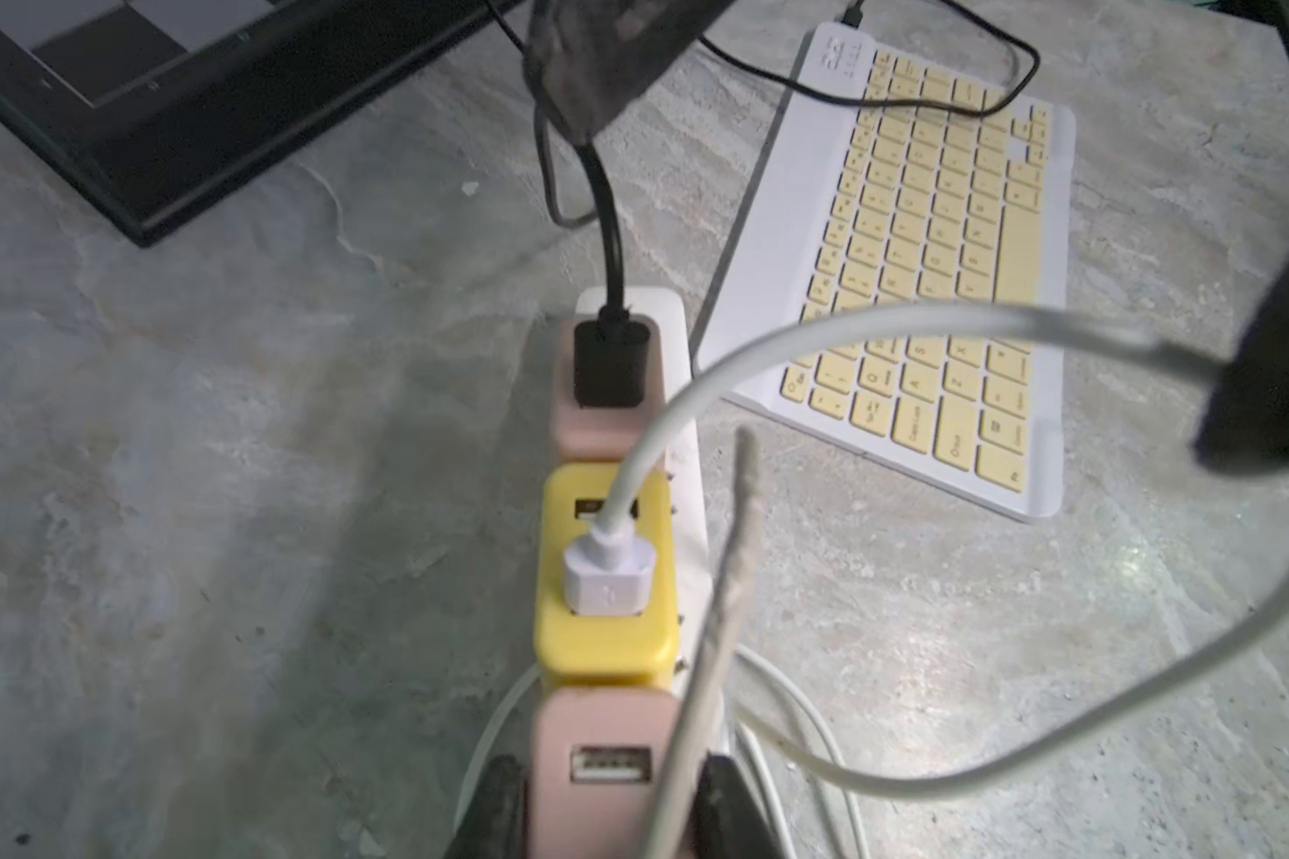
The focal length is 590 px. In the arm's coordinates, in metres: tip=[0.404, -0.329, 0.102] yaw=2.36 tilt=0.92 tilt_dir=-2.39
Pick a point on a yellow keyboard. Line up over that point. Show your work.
Yellow keyboard: pixel (945, 192)
Going straight down, the gripper lands at: (605, 782)
Error right in the picture ≈ 0.174 m
Error up in the picture ≈ 0.238 m
Picture right, in the arm's axes = (cos(yaw), sin(yaw)) = (cos(2.36), sin(2.36)) = (-0.710, 0.704)
Picture up, in the arm's axes = (-sin(yaw), cos(yaw)) = (-0.704, -0.710)
Move = error right · picture right + error up · picture up = 0.174 · (-0.710, 0.704) + 0.238 · (-0.704, -0.710) = (-0.291, -0.046) m
New position = tip + move = (0.404, -0.329) + (-0.291, -0.046) = (0.113, -0.375) m
Distance to move = √((-0.291)² + (-0.046)²) = 0.295 m
Already lined up (within 0.02 m)? 0.295 ≥ 0.02, so no
